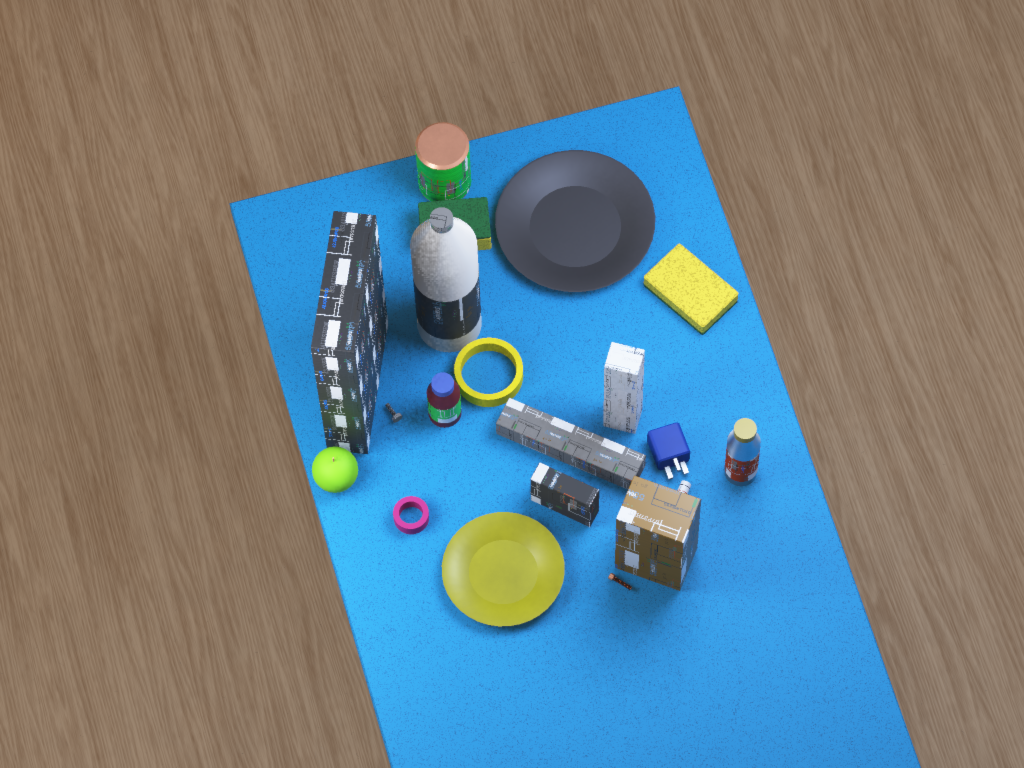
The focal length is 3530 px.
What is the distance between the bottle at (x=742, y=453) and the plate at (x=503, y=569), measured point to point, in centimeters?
35 cm

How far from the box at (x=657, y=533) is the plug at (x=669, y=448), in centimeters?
22 cm

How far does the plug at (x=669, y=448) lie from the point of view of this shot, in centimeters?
470 cm

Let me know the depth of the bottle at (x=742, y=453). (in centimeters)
462 cm

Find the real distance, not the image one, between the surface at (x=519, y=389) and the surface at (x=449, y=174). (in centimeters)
31 cm

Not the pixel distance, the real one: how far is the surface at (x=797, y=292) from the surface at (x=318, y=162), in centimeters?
81 cm

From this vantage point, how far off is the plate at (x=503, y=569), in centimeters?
466 cm

